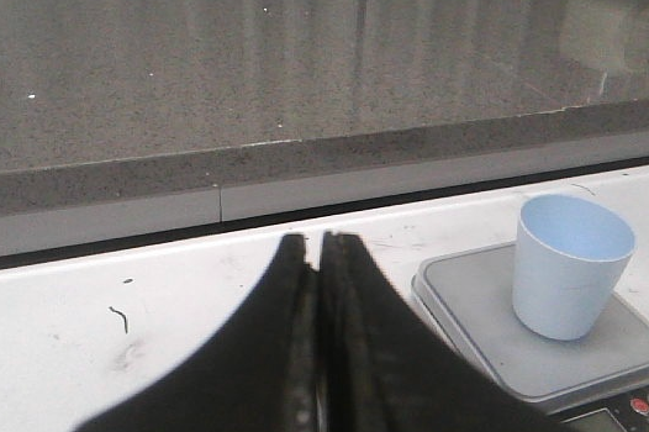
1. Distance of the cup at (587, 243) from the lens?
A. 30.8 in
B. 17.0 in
B. 17.0 in
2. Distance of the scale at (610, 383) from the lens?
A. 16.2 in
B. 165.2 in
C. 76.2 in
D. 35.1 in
A. 16.2 in
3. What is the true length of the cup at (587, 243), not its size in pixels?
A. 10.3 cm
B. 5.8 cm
A. 10.3 cm
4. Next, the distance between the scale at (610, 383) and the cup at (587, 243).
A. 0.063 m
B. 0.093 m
B. 0.093 m
